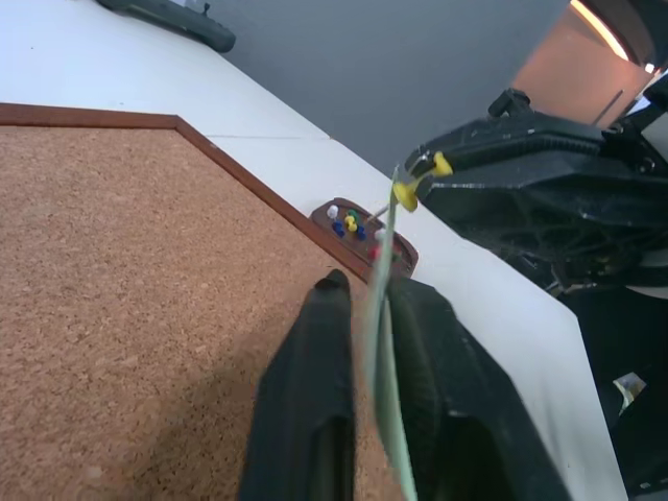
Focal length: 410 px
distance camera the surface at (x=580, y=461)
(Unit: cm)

About 27.2 centimeters.

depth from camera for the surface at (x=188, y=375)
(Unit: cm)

About 14.0 centimeters.

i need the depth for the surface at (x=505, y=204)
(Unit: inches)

About 3.5 inches.

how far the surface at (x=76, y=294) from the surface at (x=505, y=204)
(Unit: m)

About 0.140 meters.

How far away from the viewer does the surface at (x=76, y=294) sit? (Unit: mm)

About 141 millimeters.

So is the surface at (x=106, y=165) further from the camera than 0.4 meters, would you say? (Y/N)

N.

